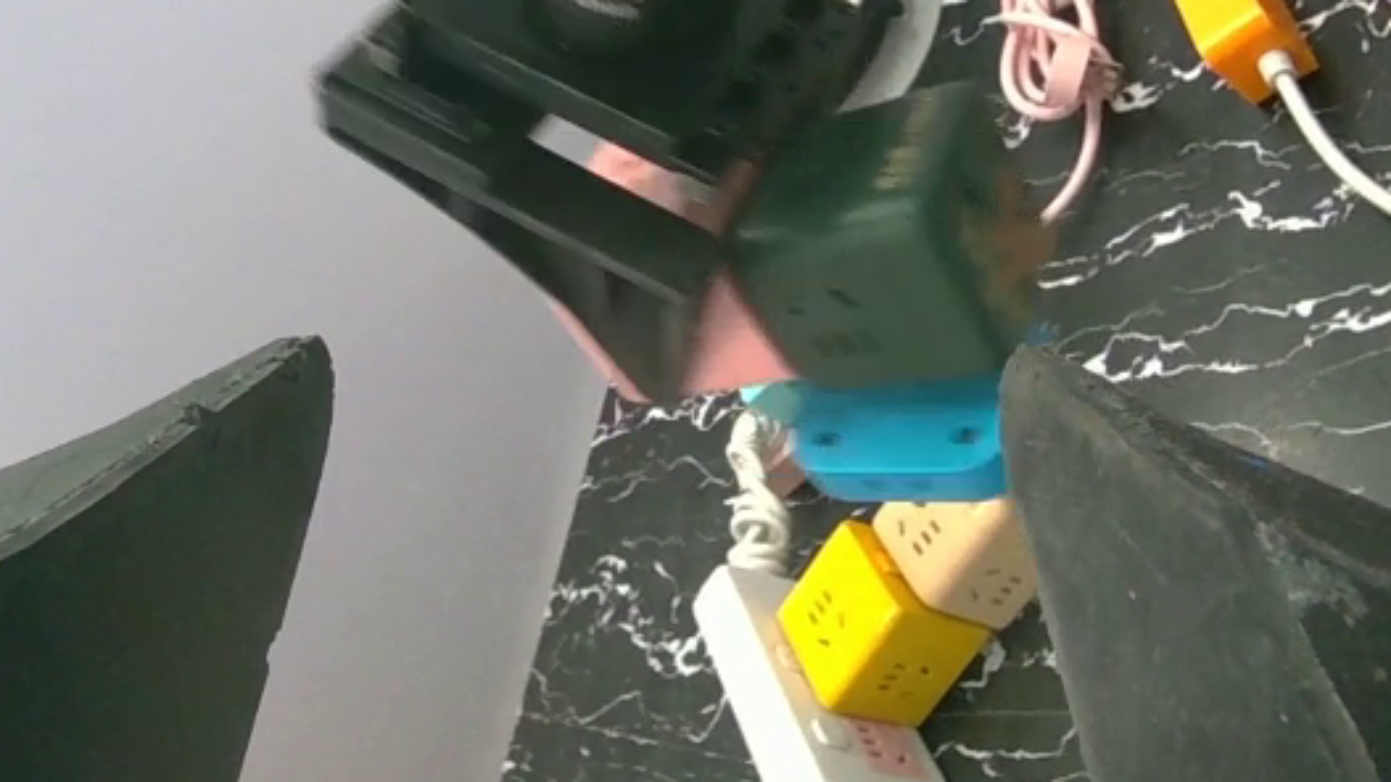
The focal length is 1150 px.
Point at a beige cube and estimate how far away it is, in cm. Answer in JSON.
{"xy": [959, 550], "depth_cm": 47.1}
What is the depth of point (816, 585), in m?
0.514
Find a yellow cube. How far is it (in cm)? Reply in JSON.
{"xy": [882, 648], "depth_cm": 47.7}
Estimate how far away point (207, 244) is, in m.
0.731
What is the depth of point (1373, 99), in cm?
48.0
